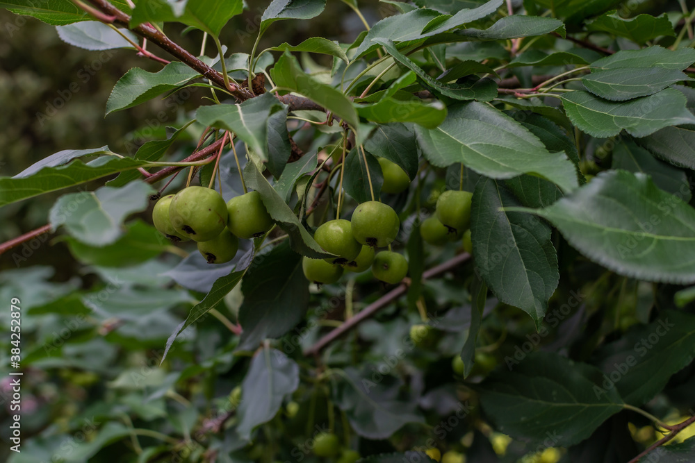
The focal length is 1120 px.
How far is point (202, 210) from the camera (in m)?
0.43
